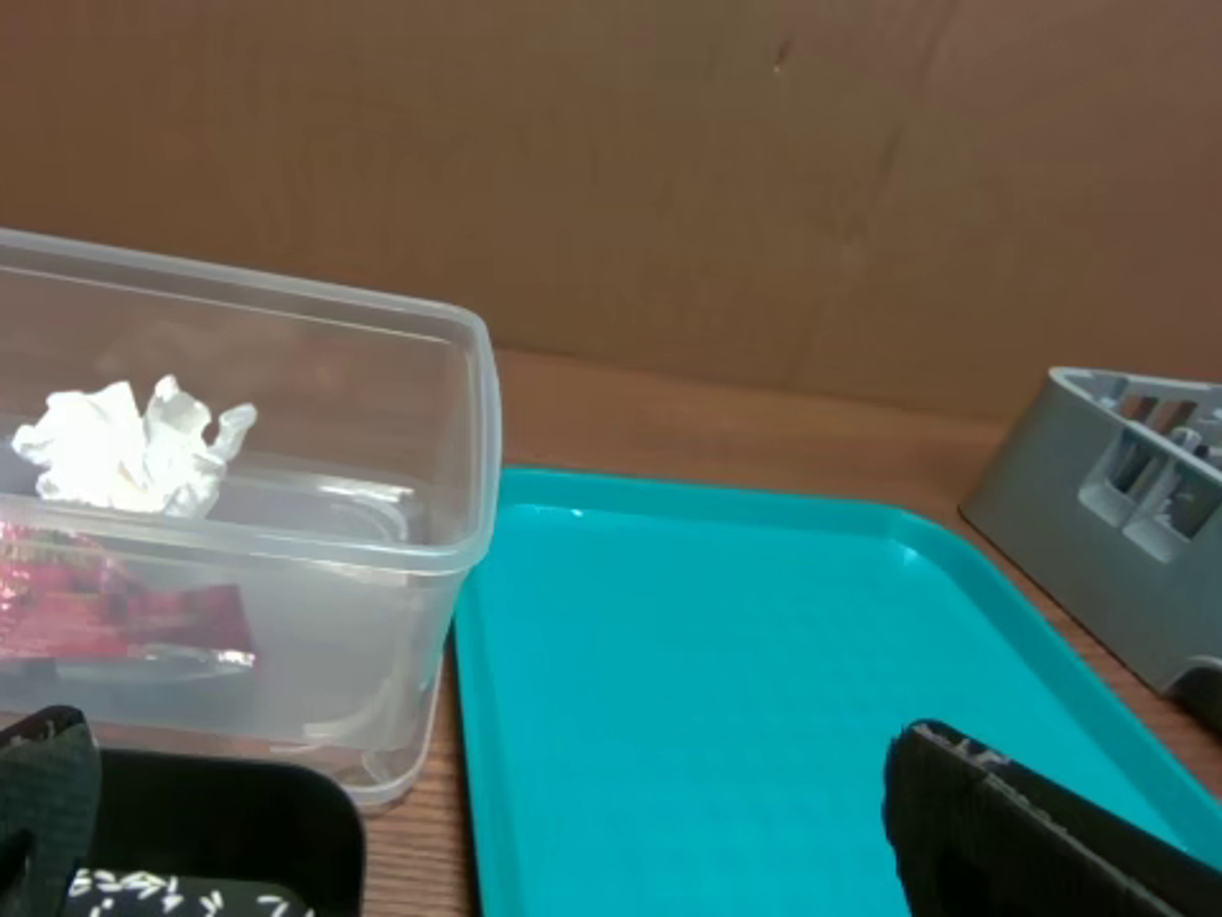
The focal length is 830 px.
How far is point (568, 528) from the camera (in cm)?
42.9
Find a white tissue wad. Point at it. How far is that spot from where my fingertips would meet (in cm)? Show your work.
Where the fingertips would meet: at (488, 754), depth ≈ 9.5 cm
White tissue wad: at (133, 462), depth ≈ 32.6 cm
Ahead = object depth - fingertip depth = 32.6 - 9.5 = 23.1 cm
Right of the fingertips ≈ -14.2 cm
Down from the fingertips ≈ -3.4 cm
Distance = √(ahead² + right² + down²) = √(23.1² + (-14.2)² + (-3.4)²) = 27.3 cm
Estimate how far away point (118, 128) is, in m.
0.53
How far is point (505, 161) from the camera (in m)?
0.55
